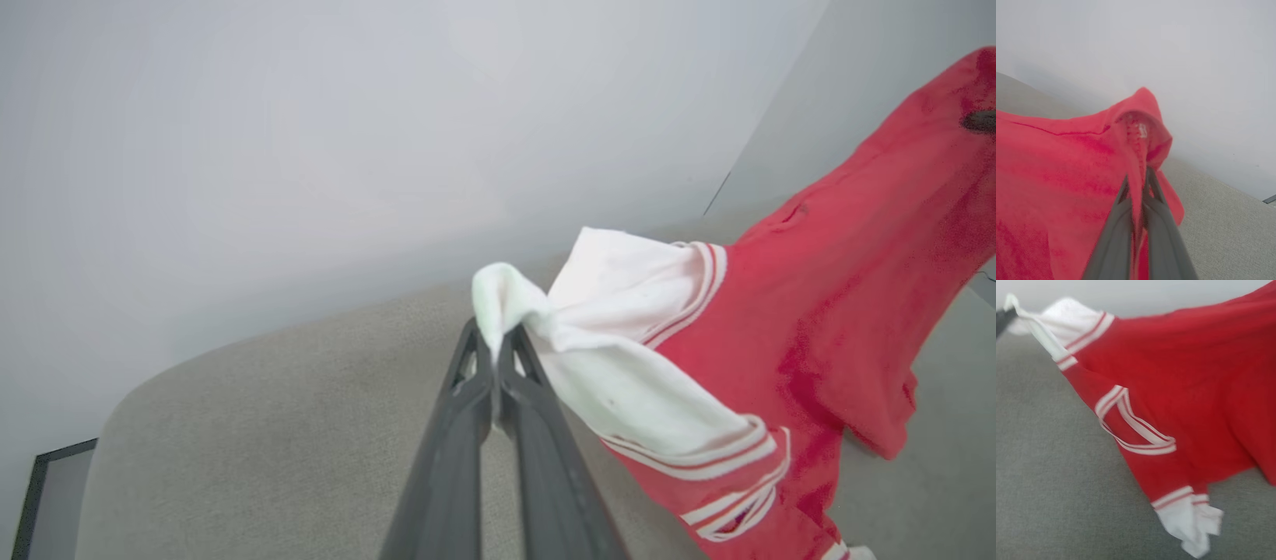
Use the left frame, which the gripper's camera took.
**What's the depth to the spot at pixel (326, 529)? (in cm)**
29.0 centimeters

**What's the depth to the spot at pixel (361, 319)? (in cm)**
42.4 centimeters

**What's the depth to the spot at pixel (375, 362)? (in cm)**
38.8 centimeters

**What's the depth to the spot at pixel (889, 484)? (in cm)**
32.4 centimeters

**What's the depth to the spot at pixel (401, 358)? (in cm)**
39.2 centimeters

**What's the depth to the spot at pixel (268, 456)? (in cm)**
32.4 centimeters

